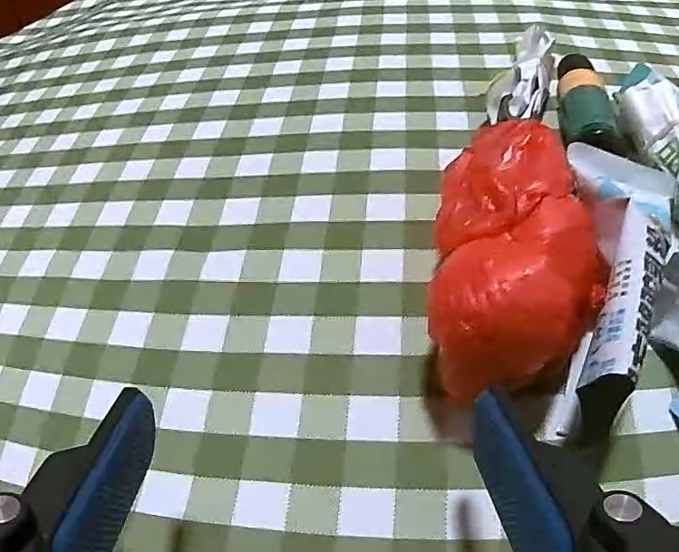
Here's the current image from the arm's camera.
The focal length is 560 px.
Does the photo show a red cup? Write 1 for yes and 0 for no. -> 0
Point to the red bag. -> 514,261
